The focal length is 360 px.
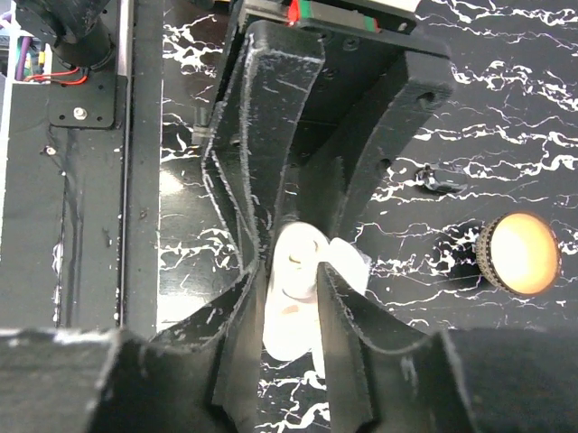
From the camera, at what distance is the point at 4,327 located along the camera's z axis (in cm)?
36.7

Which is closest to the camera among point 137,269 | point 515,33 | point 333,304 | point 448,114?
point 333,304

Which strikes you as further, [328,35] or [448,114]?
[448,114]

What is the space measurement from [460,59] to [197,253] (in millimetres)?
493

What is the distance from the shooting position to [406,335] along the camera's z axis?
0.07m

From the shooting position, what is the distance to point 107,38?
41.0 cm

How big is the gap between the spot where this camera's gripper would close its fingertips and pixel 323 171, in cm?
5.0

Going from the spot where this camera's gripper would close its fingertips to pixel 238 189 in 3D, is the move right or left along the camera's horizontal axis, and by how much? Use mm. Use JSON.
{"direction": "left", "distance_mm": 22}

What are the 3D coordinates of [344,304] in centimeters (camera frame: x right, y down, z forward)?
(1.4, 2.2, 9.3)

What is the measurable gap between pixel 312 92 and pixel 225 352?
4.10 inches

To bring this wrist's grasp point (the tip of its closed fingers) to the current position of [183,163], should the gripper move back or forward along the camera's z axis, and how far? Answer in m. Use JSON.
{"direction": "forward", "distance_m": 0.286}

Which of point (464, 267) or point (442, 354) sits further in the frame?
point (464, 267)

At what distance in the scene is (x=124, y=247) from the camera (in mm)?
410

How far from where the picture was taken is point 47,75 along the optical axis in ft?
1.34

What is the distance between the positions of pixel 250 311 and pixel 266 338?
70 mm

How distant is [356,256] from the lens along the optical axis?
0.488 ft

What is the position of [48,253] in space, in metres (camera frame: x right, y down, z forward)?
(-0.270, 0.037, 0.386)

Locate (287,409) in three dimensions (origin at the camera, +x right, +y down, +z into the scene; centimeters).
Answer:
(-0.6, 22.6, 41.9)

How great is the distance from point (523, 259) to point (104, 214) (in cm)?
54.4

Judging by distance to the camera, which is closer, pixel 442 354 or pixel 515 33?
pixel 442 354

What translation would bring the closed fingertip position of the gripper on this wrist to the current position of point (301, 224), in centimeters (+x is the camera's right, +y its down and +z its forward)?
(0.5, -1.8, 0.4)

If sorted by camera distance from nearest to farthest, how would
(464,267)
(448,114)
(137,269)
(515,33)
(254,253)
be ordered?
1. (254,253)
2. (137,269)
3. (464,267)
4. (448,114)
5. (515,33)

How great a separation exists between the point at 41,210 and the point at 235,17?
0.38 m

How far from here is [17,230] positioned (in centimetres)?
38.3

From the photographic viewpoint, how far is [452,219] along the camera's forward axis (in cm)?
50.4

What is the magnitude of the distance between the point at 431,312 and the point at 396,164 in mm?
209

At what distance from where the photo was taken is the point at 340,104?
0.473ft
